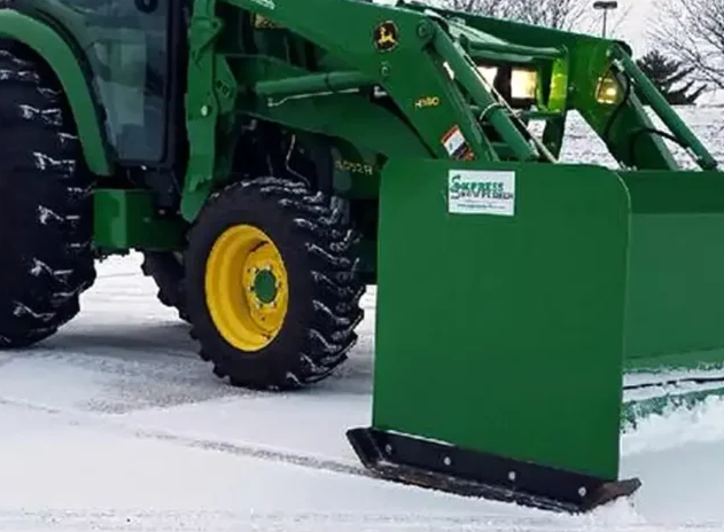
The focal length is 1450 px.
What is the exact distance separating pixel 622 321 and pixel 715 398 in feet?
3.58

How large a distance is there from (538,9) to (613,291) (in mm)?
35312

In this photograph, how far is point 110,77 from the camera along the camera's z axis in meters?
6.68

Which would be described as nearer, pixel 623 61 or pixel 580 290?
pixel 580 290

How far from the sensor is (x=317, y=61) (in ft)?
20.4

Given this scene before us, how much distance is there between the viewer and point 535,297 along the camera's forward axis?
4191 millimetres

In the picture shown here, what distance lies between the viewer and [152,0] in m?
6.49

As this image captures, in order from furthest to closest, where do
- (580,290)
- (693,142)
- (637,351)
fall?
(693,142) > (637,351) > (580,290)

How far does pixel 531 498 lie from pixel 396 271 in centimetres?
85

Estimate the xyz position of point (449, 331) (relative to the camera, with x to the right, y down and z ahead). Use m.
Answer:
(0.26, 0.20, 4.41)

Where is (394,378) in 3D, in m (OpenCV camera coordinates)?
(0.10, 0.35, 4.54)

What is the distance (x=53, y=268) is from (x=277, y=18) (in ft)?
5.27

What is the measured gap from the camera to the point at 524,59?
614 centimetres

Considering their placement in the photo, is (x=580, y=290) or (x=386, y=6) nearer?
(x=580, y=290)

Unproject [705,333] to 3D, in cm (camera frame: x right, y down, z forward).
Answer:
(123, 24, 520)

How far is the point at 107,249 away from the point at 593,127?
227 centimetres

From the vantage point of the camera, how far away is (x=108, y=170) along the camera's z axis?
671 cm

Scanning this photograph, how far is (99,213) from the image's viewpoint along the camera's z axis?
6676mm

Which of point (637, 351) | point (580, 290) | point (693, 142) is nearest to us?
point (580, 290)

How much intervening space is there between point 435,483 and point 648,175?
4.28ft

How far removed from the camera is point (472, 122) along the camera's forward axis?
518cm

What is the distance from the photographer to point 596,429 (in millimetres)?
4033

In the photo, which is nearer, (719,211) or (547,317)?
(547,317)
